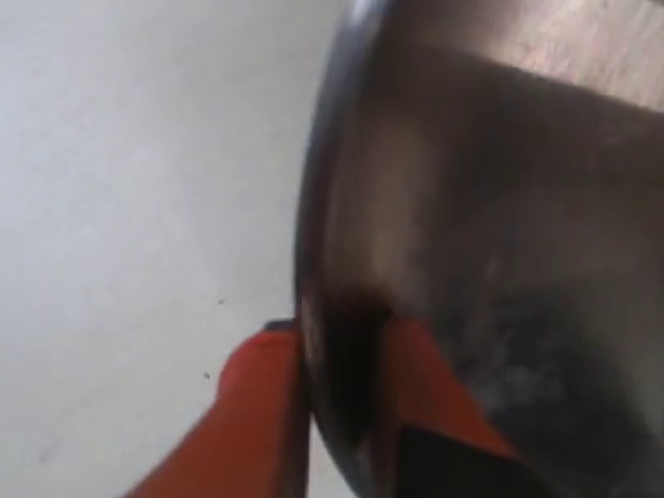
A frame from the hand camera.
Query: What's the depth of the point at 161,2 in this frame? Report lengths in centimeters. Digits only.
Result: 14.7
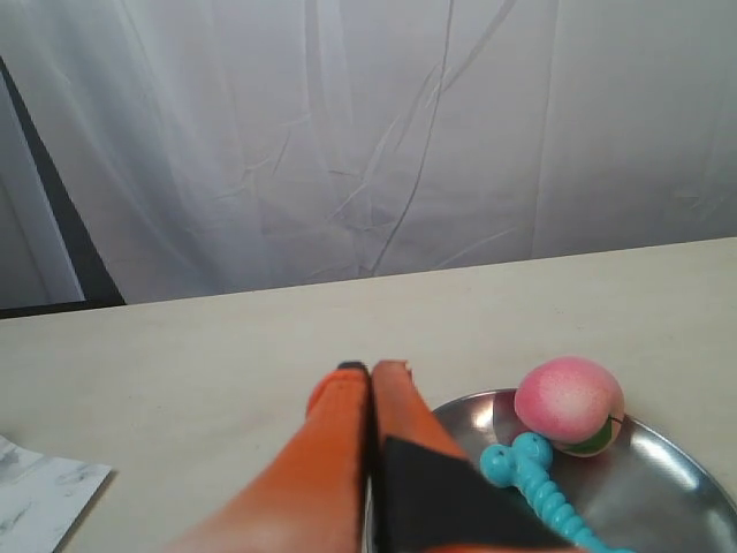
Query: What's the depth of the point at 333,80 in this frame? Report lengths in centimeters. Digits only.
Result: 72.0
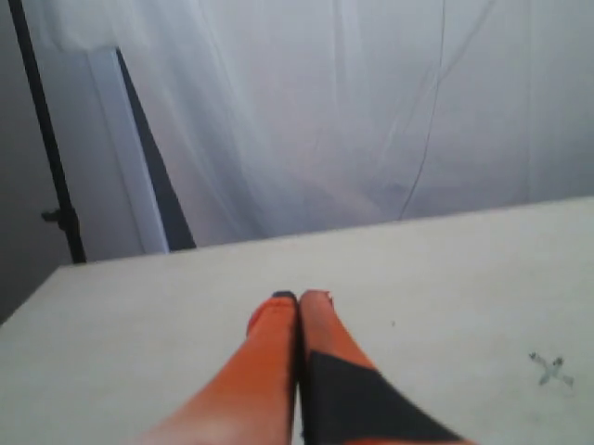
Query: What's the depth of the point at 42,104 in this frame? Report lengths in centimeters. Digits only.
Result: 79.4
